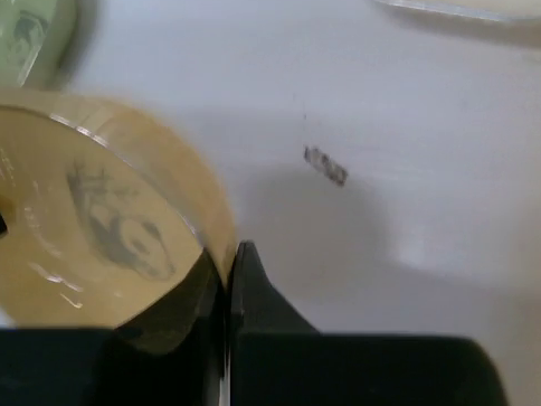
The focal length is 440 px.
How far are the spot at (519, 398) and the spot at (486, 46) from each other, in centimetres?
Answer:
approximately 17 centimeters
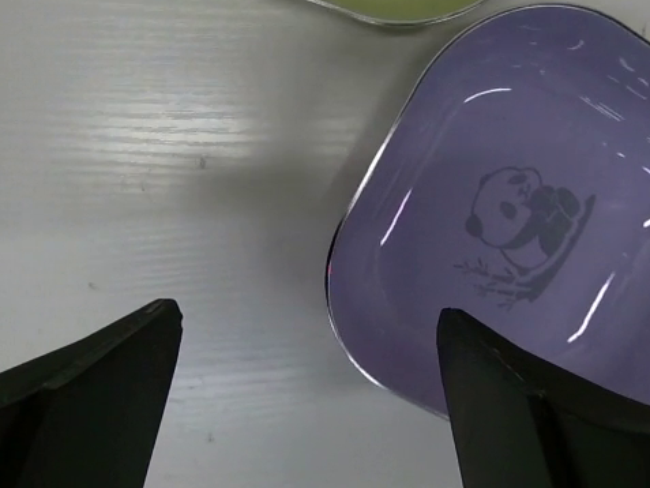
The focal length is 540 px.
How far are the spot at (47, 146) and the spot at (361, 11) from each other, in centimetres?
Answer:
approximately 12 centimeters
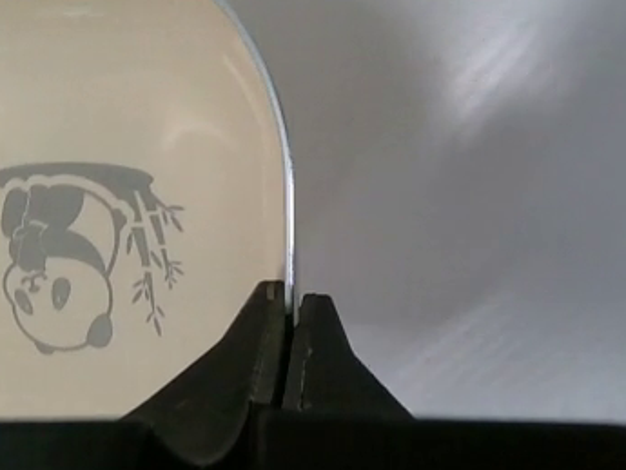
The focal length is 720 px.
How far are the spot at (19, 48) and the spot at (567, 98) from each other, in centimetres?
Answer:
approximately 14 centimeters
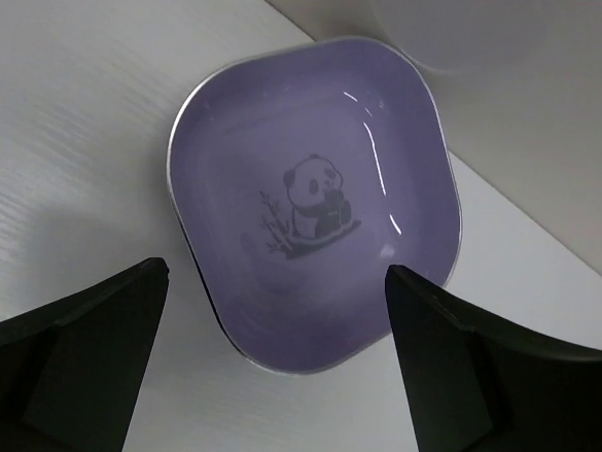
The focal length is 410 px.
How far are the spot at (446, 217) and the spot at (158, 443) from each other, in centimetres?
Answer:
approximately 19 centimeters
